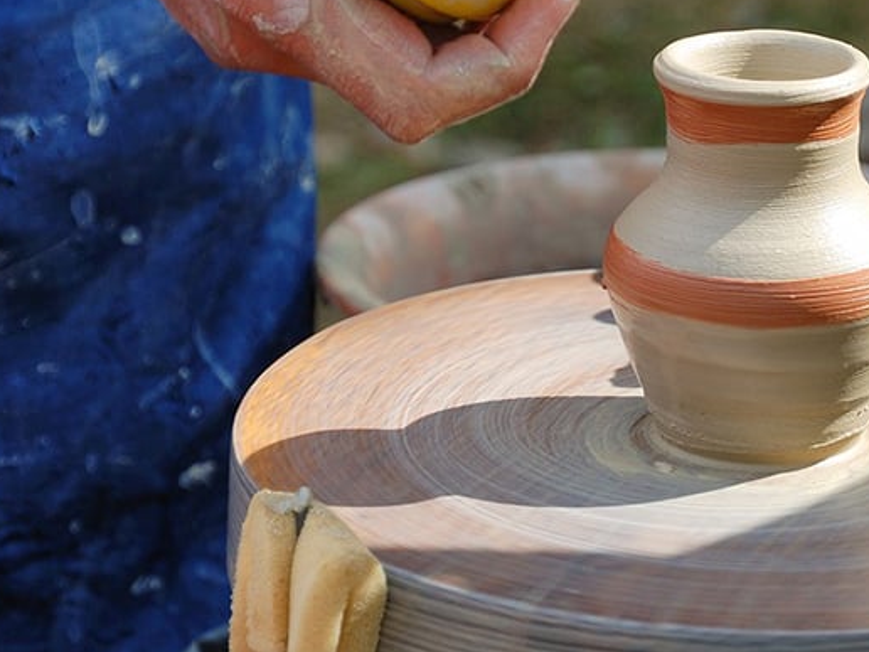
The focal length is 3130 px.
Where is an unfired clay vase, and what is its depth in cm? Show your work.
Pixel: (760, 253)
Edges: (760, 31), (760, 460)
Span in pixels = 460 - 31 = 429 px
Physical span ~ 11.1 cm
Distance = focal length * physical span / span in pixels = 3130 * 11.1 / 429 = 81.0 cm
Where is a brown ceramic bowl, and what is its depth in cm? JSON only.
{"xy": [585, 216], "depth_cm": 118.4}
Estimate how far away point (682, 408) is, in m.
0.813
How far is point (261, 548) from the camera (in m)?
0.747
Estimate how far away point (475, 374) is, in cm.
85.8
